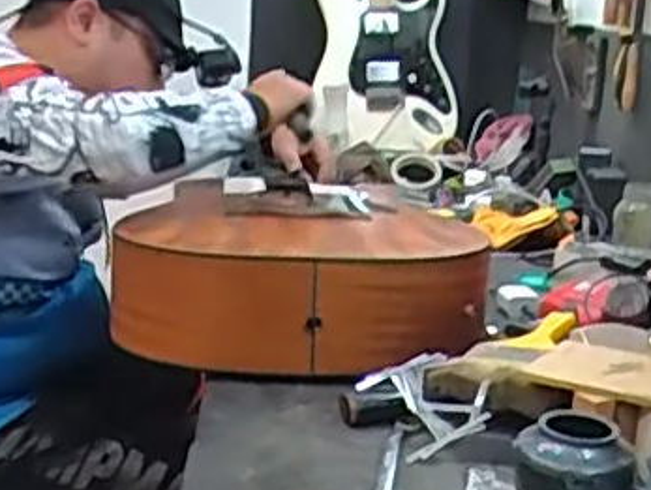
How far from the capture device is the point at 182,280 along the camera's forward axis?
102.3 cm

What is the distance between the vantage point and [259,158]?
1537 millimetres

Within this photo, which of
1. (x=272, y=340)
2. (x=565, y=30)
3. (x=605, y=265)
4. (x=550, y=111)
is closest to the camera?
(x=272, y=340)

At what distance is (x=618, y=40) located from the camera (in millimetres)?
1614

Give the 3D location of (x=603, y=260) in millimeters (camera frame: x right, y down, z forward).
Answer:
(348, 19, 1326)

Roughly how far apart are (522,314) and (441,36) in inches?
42.02

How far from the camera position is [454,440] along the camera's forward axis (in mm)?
877

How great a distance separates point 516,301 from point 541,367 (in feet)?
1.260

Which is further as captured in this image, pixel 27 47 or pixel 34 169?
pixel 27 47

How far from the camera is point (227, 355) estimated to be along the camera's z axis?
110.2 cm

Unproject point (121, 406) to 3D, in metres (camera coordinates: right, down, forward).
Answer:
(-0.255, 0.201, 1.337)

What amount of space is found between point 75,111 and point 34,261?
0.935 ft

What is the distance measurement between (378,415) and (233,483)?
0.170 meters

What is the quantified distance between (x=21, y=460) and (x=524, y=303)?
649 mm

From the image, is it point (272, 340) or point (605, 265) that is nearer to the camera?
point (272, 340)

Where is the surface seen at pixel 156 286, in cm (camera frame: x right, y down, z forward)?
(-16.2, 4.0, 103.4)

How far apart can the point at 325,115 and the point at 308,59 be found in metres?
0.245

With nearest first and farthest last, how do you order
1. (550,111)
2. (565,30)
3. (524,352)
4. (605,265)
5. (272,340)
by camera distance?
(524,352) < (272,340) < (605,265) < (565,30) < (550,111)

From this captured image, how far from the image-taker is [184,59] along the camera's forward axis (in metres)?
1.438

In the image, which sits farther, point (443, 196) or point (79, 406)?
point (443, 196)

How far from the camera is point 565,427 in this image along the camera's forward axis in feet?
2.546

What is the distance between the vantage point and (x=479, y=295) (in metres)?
1.075

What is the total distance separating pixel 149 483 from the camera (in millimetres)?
1356
